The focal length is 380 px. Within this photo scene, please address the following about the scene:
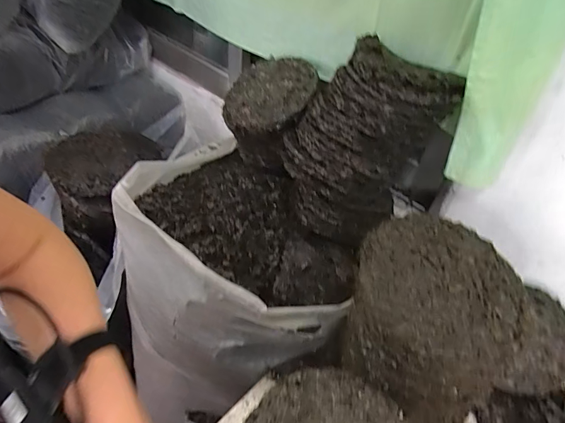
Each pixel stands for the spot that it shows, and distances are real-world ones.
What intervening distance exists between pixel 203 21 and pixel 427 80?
667 mm

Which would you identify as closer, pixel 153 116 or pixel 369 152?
pixel 369 152

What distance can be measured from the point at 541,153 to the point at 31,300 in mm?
709

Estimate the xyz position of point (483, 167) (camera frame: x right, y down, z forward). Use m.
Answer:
(0.355, -0.077, 0.671)

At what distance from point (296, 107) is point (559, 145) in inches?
17.42

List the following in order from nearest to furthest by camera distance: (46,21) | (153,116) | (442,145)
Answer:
(442,145) → (46,21) → (153,116)

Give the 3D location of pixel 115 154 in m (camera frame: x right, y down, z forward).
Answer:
(-0.391, -0.133, 0.889)

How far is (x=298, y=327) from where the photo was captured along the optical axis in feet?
1.963

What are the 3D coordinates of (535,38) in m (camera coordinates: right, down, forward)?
(0.355, -0.244, 0.534)

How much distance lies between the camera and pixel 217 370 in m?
0.667

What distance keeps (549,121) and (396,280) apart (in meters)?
0.364

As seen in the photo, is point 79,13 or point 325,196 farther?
point 79,13

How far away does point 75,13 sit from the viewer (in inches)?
36.41

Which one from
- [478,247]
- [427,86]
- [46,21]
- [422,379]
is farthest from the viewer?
[46,21]

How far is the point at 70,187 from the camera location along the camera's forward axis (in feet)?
2.695

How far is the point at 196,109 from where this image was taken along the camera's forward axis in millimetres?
1030

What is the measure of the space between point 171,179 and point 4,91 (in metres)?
0.471

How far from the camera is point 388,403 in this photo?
457 millimetres

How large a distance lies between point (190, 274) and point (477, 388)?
1.356 ft

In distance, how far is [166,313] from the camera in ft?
2.093

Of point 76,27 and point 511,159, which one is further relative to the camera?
point 76,27

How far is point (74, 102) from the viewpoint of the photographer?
107.8 centimetres

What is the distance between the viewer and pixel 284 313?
1.881 feet
